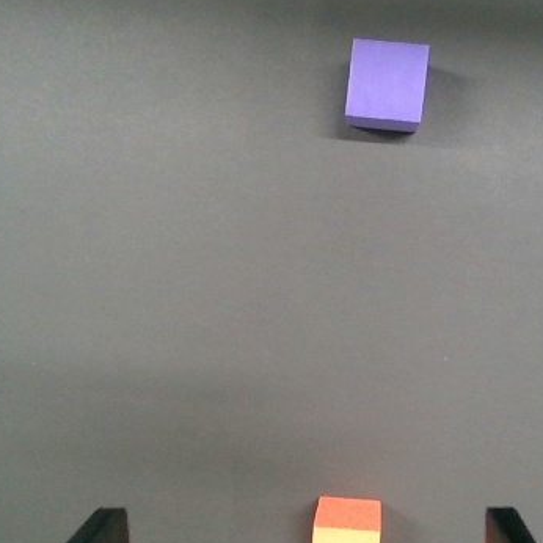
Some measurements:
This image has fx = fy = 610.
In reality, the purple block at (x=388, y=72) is 0.061 m wide.
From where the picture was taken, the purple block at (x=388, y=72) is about 0.480 m away.
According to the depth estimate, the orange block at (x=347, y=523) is 0.552 m from the camera.
